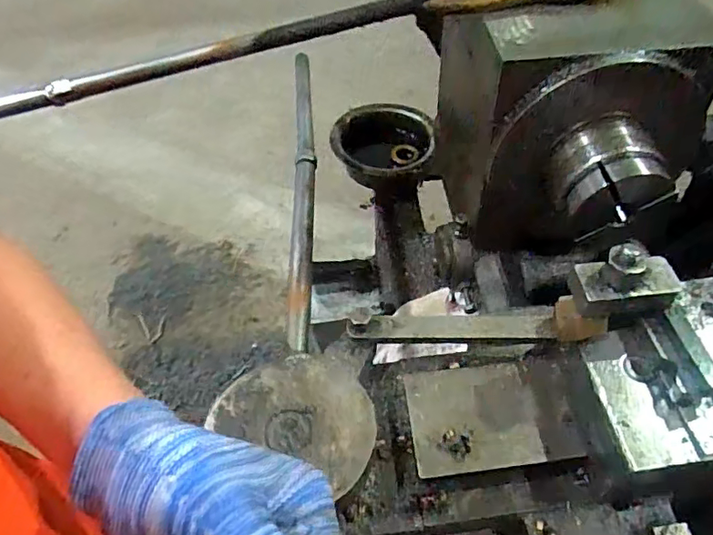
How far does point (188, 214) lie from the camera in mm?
1878

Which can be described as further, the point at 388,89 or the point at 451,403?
the point at 388,89

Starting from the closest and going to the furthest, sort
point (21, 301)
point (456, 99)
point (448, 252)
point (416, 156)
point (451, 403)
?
point (21, 301) → point (451, 403) → point (448, 252) → point (456, 99) → point (416, 156)

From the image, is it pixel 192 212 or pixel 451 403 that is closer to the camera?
pixel 451 403

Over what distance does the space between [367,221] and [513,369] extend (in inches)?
15.70

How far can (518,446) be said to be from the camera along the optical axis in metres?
0.312

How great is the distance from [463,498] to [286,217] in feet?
4.998

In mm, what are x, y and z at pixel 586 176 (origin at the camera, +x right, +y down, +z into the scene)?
(147, -58, 341)

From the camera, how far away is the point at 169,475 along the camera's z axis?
207 mm

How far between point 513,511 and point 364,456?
0.302 feet

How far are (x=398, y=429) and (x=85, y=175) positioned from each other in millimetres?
1882

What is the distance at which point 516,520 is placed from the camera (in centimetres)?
30.3

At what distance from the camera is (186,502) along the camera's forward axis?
7.78 inches

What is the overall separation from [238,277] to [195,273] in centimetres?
11.7

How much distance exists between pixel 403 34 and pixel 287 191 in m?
1.258

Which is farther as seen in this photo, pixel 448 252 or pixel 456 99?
pixel 456 99

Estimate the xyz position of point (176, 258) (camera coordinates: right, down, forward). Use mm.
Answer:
(-519, -23, 1637)

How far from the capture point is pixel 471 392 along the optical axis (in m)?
0.337

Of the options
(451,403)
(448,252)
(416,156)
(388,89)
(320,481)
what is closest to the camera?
(320,481)

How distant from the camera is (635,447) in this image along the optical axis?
27.1cm

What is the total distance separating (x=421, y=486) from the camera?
1.045 ft

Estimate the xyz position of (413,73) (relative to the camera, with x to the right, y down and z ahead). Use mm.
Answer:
(79, -263, 748)

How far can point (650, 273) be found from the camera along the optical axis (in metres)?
0.289
